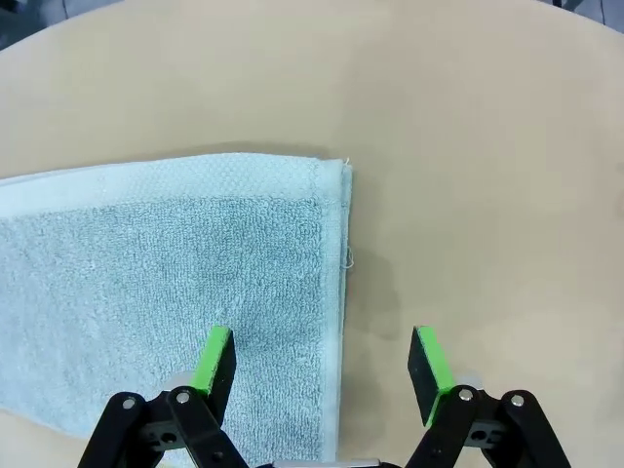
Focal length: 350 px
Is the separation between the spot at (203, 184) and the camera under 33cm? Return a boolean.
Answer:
true
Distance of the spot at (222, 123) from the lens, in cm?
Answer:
Maybe 14.8cm.
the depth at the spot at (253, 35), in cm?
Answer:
Roughly 13.9cm.
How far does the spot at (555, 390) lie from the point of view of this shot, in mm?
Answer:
Somewhere near 163mm.
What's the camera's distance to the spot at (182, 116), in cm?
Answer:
Maybe 14.8cm.
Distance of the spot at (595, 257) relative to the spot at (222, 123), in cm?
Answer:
Roughly 20.0cm in a straight line.
